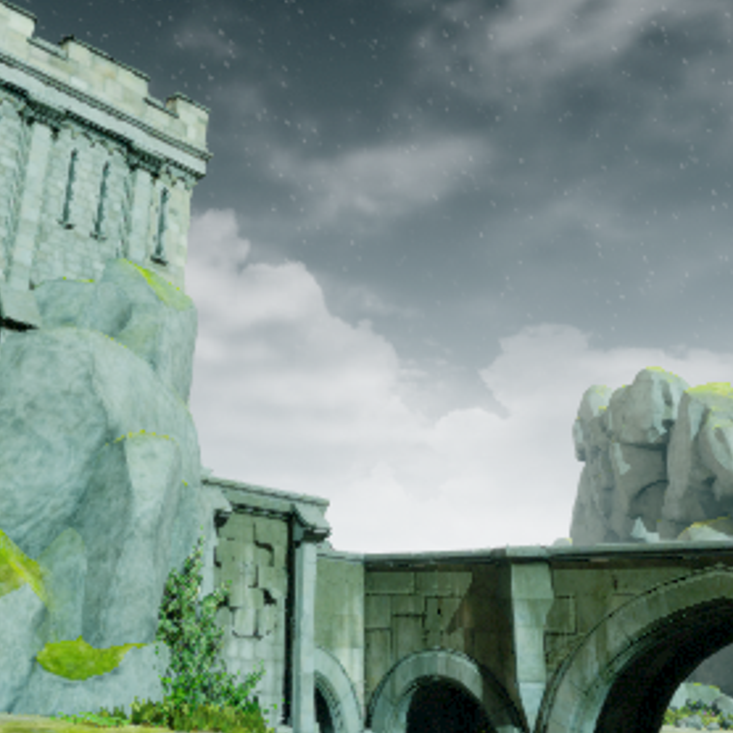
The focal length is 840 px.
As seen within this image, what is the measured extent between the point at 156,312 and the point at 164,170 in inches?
195

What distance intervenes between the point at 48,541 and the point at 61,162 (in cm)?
956

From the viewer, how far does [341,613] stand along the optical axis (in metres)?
24.3

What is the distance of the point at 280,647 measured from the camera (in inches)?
866

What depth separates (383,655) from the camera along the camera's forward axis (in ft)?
79.7

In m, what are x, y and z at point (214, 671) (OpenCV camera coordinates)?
(-3.76, 7.22, 20.23)

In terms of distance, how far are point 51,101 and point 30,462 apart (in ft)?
30.8

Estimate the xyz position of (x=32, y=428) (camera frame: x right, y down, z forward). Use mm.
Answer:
(-6978, 1274, 16713)

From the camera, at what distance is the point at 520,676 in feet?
69.3

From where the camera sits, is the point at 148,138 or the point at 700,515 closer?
the point at 148,138

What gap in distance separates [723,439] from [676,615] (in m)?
35.5

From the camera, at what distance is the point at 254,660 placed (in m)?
21.2

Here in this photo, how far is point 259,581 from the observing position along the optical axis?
21.7 m

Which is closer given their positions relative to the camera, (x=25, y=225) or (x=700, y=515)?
(x=25, y=225)

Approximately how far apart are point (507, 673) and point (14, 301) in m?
14.8

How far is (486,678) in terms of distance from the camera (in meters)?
22.0

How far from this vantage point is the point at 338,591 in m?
24.4

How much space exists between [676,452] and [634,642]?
38.6m

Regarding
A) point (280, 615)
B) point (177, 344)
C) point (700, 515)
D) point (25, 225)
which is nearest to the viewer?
point (25, 225)

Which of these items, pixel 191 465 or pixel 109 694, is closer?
pixel 109 694

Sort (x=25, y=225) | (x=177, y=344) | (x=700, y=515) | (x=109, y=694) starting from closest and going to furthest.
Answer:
(x=109, y=694), (x=25, y=225), (x=177, y=344), (x=700, y=515)

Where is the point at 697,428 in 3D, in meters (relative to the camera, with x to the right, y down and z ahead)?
(19.15, 3.48, 54.76)

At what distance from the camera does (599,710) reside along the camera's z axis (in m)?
20.7
